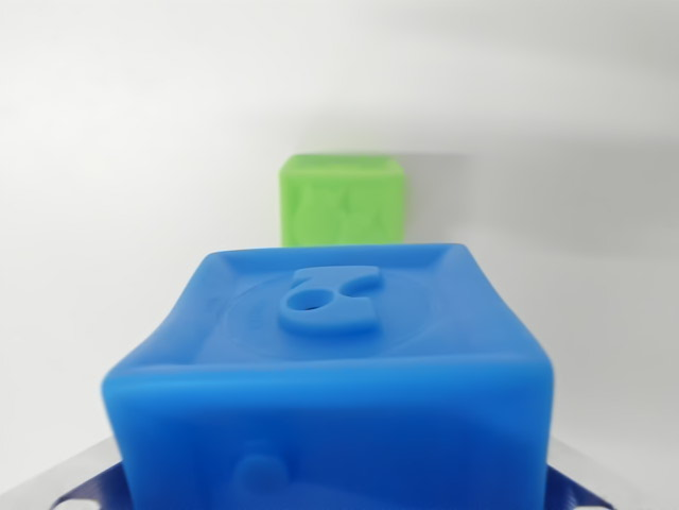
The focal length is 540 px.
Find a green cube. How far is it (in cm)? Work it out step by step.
Location: (337, 199)
Edges: (281, 200), (403, 200)
Size in pixels = 403 - 281 = 122 px
True size: about 5.3 cm
Distance from the camera = focal length * true size / size in pixels = 540 * 5.3 / 122 = 23.5 cm
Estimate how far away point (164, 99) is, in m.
0.27
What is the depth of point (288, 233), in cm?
23.7
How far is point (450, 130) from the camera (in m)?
0.28
